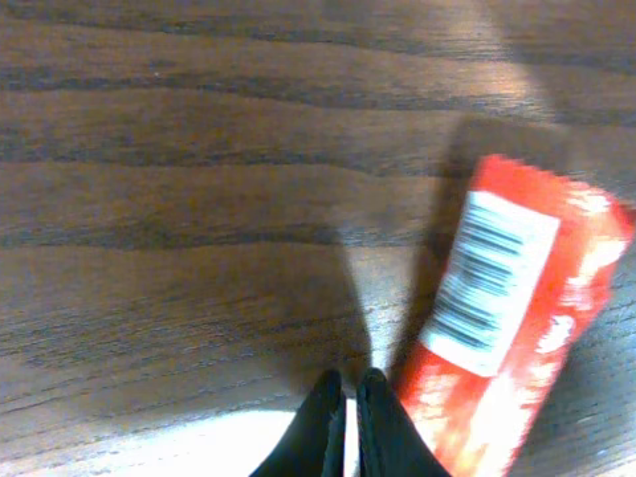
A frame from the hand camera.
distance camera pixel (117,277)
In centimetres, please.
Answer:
7.8
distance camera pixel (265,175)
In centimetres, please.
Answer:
7.9
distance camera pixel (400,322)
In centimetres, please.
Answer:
9.6
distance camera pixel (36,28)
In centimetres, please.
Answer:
6.5
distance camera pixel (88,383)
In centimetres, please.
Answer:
8.3
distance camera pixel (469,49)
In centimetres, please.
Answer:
8.1
